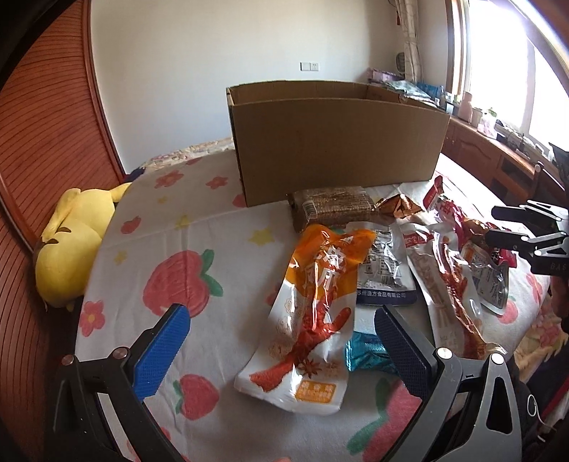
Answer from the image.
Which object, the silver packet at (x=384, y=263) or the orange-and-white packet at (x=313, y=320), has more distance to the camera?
the silver packet
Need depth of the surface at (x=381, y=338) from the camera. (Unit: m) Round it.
about 0.09 m
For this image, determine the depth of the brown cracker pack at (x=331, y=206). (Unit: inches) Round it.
about 9 in
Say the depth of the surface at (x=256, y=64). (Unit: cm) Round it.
about 146 cm
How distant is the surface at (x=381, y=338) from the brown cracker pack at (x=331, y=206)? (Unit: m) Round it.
about 0.15 m
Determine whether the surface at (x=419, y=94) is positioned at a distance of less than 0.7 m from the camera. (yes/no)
no
